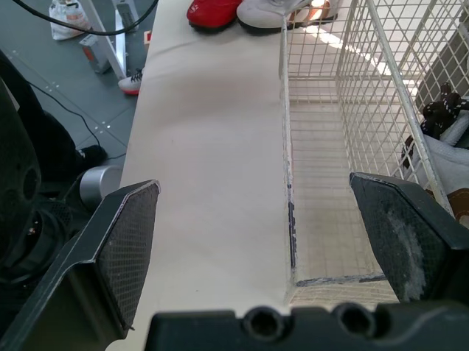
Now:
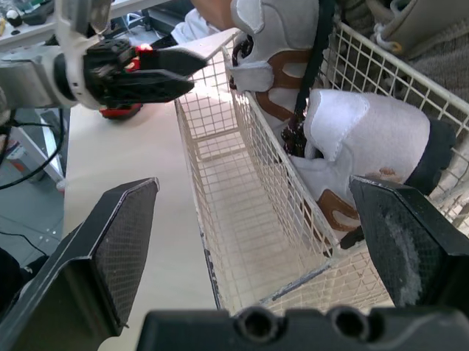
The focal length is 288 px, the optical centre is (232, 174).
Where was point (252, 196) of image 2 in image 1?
[330, 155]
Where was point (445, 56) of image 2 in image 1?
out of view
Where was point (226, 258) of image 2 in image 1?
[287, 210]
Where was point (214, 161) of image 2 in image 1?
[298, 106]
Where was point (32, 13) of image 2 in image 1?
out of view
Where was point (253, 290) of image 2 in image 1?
[307, 251]
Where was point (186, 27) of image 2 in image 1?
out of view
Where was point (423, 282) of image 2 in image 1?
on the gripper
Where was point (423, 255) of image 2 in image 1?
on the gripper
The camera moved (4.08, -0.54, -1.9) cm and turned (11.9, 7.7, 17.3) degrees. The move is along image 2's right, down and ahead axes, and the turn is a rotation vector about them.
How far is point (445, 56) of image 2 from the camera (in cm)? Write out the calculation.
Match in image 1: out of view, so can't triangulate
Depth by eye ≈ 12.8 cm
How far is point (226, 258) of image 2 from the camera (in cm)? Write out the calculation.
Match in image 1: (287, 210)
Lens distortion: small
Corrected for the turn = (287, 210) rotated by (-11.9, -7.7, -17.3) degrees = (267, 258)
Parallax in x = 267 - 226 = 41 px
Pixels from centre = 267 - 232 = 35 px
Depth = (focal length × move right - pixels from centre × move ahead) / parallax = (288 × 4.08 - 35 × (-1.9)) / 41 = (1175.04 - (-66.5)) / 41 = 1241.54 / 41 = 30.3 cm
